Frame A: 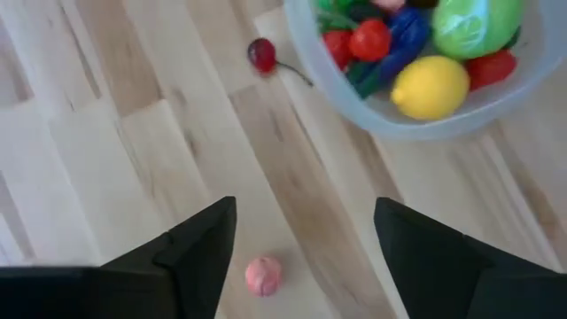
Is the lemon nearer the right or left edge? right
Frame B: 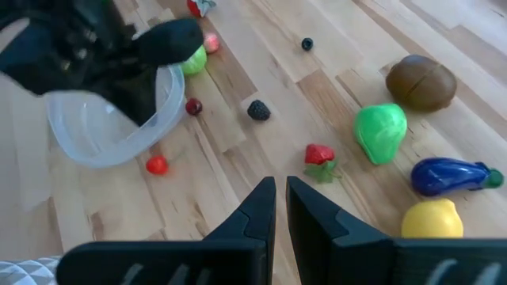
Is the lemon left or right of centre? right
